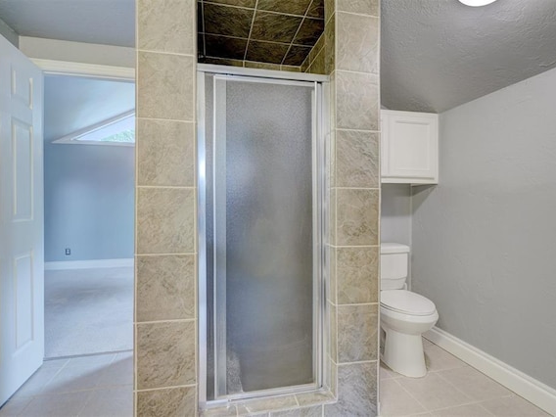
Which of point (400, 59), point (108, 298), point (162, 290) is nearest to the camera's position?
point (162, 290)

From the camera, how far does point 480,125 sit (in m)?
1.99

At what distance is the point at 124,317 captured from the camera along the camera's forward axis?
2853mm

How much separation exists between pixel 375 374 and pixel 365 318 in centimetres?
30

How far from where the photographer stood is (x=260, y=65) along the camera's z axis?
7.22 ft

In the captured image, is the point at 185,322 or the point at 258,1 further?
the point at 258,1

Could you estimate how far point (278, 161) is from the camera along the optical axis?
145 centimetres

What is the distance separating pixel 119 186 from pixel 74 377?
3.93m

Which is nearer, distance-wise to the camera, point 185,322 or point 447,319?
point 185,322

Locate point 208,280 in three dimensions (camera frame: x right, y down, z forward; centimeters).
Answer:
(-33, 34, 135)

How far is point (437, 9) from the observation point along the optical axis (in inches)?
60.4

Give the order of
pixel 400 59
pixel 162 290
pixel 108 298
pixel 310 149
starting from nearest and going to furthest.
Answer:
pixel 162 290, pixel 310 149, pixel 400 59, pixel 108 298

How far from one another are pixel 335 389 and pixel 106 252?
16.4 feet

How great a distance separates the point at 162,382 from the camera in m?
1.25

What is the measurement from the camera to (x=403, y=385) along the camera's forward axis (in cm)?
179

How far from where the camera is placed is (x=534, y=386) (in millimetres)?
1644

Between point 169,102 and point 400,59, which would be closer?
point 169,102

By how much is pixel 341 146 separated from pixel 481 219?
128cm

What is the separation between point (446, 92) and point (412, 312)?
1538 millimetres

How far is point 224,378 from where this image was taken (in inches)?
54.8

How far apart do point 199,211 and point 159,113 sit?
18.4 inches

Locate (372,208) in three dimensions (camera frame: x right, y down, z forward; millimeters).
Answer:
(481, 2, 1469)

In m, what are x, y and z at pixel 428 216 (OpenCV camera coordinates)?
(1.26, 0.07, 2.42)
